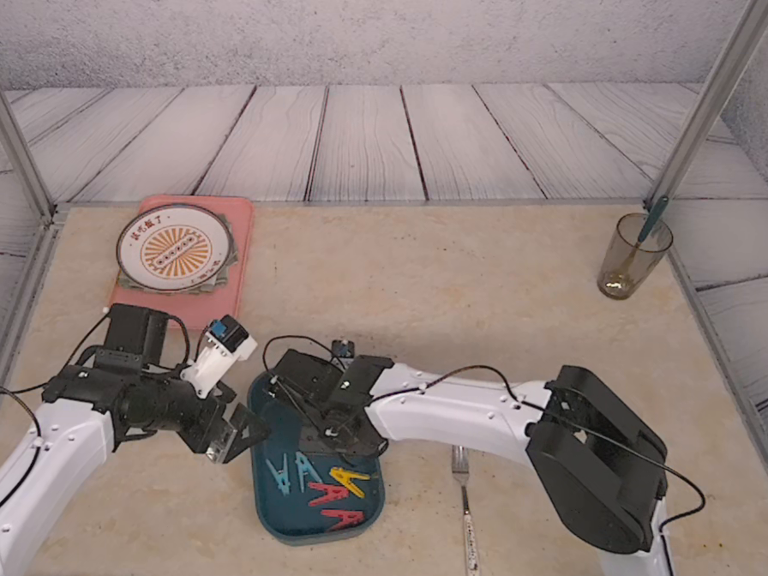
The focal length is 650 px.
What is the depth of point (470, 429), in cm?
55.8
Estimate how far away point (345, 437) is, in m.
0.650
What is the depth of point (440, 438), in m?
0.594
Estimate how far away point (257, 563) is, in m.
0.823
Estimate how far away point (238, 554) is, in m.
0.832
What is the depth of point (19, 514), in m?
0.470
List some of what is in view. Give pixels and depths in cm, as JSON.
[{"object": "silver fork", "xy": [461, 469], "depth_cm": 90.5}]
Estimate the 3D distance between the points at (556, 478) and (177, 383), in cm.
41.7
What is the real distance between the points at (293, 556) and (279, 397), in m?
0.246
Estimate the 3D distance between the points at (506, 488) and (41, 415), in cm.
62.2
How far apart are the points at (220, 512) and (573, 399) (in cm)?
52.5
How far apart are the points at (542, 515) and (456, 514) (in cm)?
11.4
